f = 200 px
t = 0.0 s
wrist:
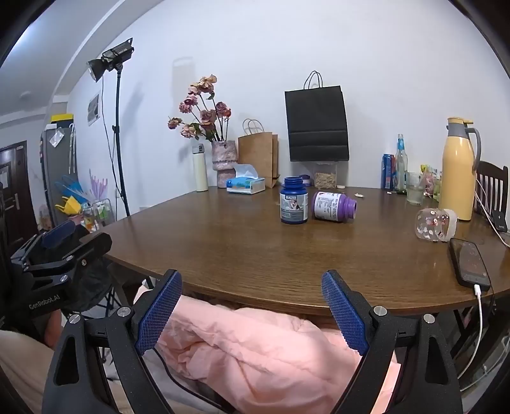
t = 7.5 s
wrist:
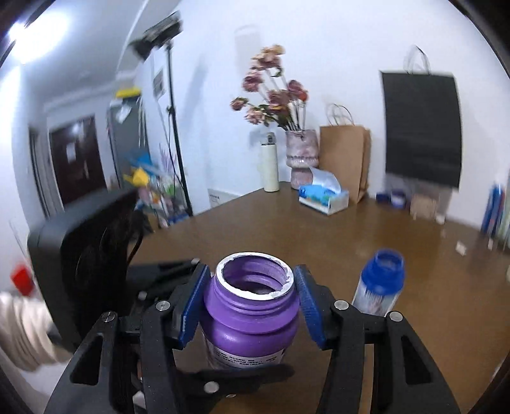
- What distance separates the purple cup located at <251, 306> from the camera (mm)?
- 84 mm
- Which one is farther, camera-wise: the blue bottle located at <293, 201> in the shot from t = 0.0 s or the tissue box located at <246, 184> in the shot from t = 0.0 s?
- the tissue box
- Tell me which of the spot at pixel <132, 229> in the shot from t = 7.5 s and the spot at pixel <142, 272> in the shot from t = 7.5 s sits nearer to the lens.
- the spot at pixel <132, 229> in the shot from t = 7.5 s
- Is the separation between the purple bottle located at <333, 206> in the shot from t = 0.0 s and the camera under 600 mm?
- yes
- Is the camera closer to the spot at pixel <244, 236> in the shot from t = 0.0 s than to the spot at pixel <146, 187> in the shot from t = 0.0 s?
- yes
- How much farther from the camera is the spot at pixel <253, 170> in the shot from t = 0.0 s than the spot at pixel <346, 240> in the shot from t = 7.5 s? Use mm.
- 368 mm
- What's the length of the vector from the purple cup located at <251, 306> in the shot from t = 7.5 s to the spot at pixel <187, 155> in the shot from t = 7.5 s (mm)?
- 1715 mm
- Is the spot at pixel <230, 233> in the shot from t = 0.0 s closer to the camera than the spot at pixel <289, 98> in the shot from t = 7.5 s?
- yes
